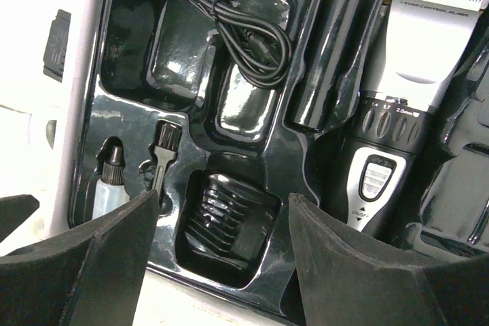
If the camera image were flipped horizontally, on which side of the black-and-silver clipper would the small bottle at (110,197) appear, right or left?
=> right
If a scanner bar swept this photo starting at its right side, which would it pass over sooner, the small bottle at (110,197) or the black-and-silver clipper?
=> the black-and-silver clipper
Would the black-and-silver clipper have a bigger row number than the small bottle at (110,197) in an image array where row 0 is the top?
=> no
